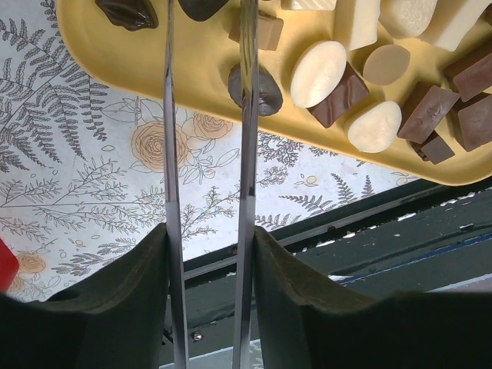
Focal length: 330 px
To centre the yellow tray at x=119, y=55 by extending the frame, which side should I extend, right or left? Left.
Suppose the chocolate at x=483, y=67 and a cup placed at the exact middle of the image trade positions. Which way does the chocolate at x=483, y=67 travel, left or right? Left.
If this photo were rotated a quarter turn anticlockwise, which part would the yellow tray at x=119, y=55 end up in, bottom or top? Bottom.
